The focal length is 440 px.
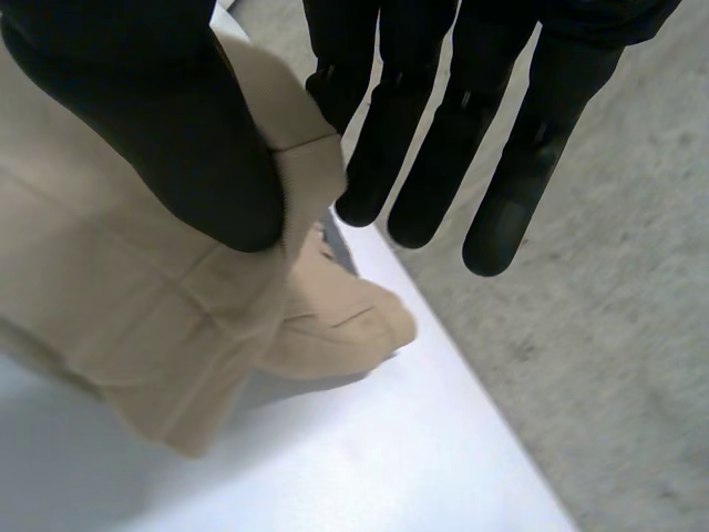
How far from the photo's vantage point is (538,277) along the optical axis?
0.528 m

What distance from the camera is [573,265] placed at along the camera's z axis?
509 millimetres

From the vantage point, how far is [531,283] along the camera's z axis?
0.532 meters

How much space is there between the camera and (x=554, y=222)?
519mm

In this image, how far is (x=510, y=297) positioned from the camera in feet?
1.785

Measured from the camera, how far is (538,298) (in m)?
0.528

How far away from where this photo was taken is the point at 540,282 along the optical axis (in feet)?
1.731
